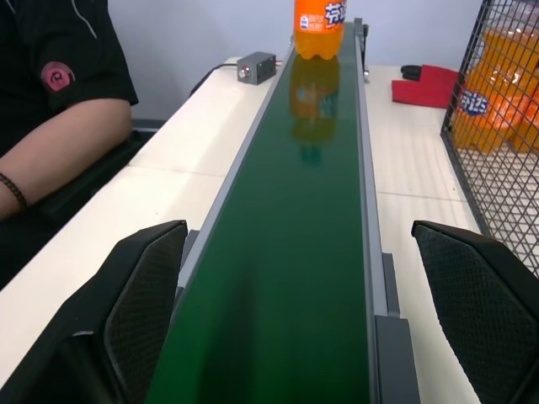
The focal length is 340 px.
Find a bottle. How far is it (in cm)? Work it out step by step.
Location: (318, 18)
Edge pixels: (295, 29), (343, 29)
Apparent span = 343 − 295 = 48 px
Physical span ≈ 5.8 cm
Depth = focal length × physical span ÷ apparent span = 340 × 5.8 ÷ 48 = 41.1 cm
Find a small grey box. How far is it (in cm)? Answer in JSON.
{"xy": [257, 67], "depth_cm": 52.6}
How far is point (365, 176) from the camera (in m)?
0.214
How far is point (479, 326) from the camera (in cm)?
7.0
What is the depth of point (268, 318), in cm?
13.5
